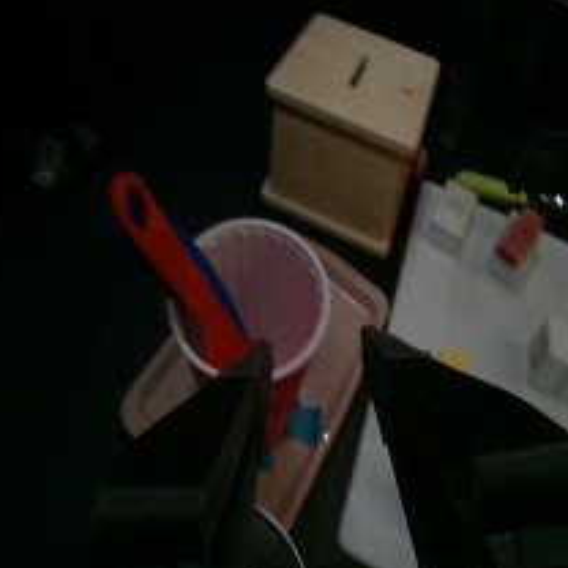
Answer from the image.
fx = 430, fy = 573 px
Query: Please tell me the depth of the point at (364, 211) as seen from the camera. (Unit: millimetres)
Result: 437 mm.
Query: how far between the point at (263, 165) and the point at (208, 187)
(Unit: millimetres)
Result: 66 mm.
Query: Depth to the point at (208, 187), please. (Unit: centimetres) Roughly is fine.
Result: 46 cm.
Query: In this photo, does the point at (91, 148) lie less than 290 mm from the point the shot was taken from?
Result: No.
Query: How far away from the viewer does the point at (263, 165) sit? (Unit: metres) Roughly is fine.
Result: 0.49 m.
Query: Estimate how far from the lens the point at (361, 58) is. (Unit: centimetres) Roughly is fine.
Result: 41 cm.
